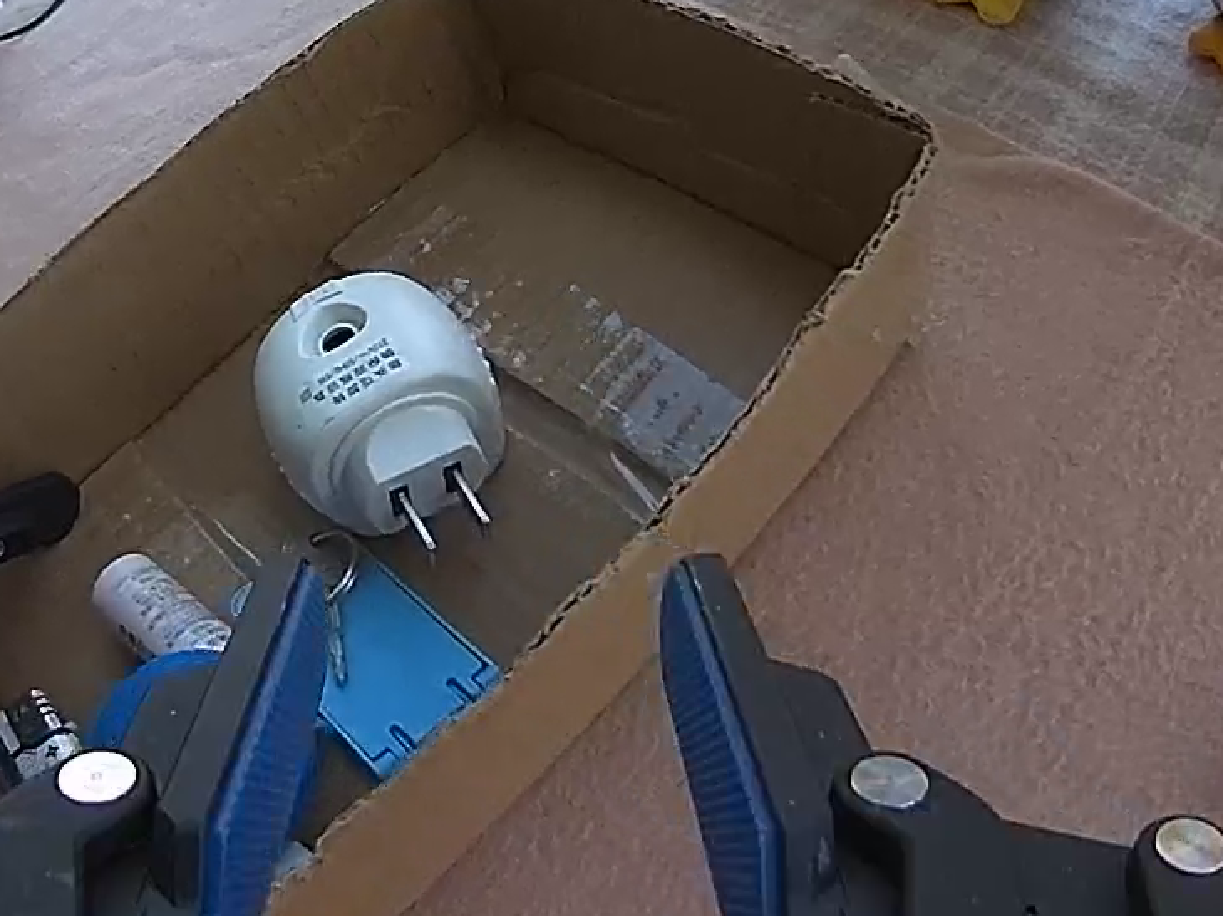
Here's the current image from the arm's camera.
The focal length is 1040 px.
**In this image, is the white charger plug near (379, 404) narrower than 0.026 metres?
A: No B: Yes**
A

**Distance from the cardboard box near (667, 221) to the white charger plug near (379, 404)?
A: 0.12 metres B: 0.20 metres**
A

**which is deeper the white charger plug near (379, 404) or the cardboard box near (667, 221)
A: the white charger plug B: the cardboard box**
B

